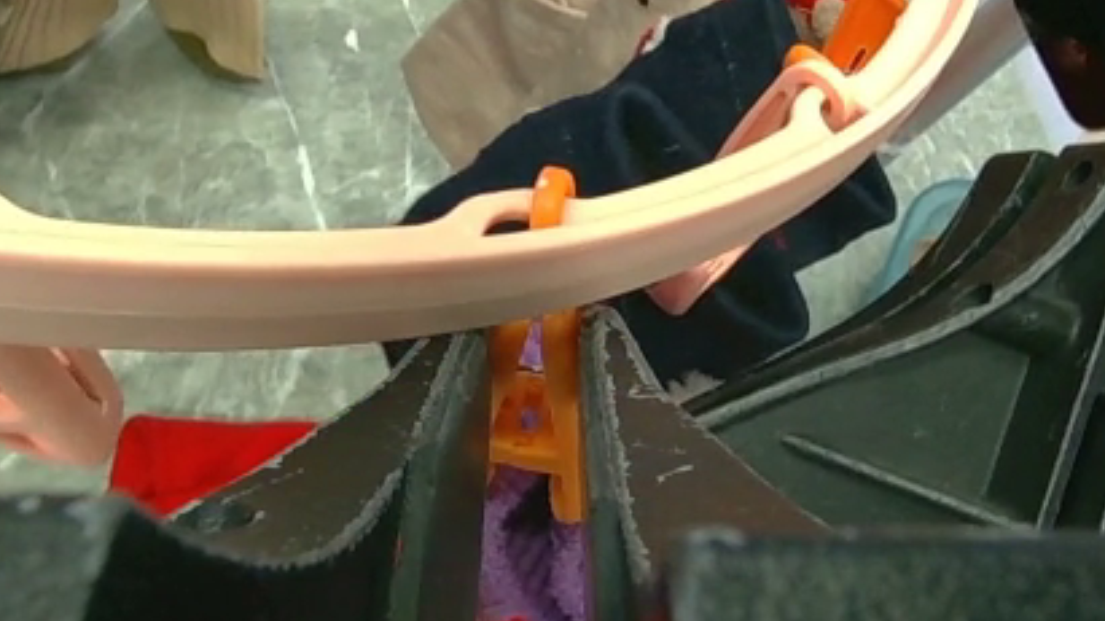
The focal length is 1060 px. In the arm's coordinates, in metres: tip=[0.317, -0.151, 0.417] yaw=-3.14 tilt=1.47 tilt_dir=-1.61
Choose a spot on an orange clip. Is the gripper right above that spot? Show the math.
Orange clip: pixel (536, 409)
Where the gripper would land: (540, 328)
Error right in the image ~ 0.002 m
Error up in the image ~ -0.009 m
Image right, in the arm's axes = (cos(yaw), sin(yaw)) = (cos(-3.14), sin(-3.14)) = (-1.000, -0.002)
Image up, in the arm's axes = (-sin(yaw), cos(yaw)) = (0.002, -1.000)
Move = error right * image right + error up * image up = 0.002 * (-1.000, -0.002) + (-0.009) * (0.002, -1.000) = (-0.002, 0.009) m
Target = tip + move = (0.317, -0.151) + (-0.002, 0.009) = (0.315, -0.142) m
Length of the move = sqrt((-0.002)**2 + 0.009**2) = 0.009 m
Lined up (within 0.02 m)? 0.009 < 0.02, so yes
